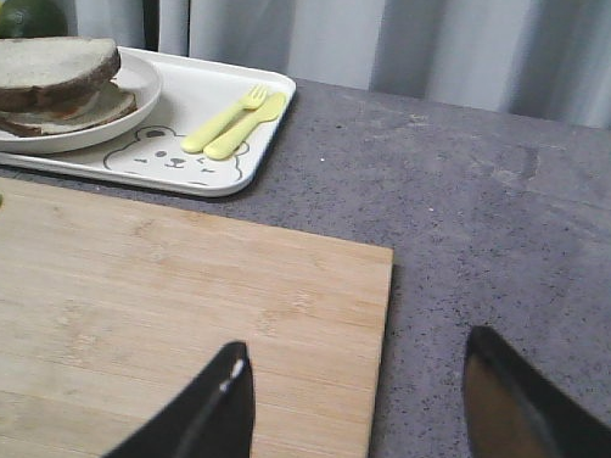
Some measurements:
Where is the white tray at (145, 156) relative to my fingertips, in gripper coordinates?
18.3 cm left / 6.4 cm down / 40.3 cm forward
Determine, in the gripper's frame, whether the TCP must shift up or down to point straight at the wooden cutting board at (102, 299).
down
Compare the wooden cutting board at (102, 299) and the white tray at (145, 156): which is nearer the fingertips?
the wooden cutting board
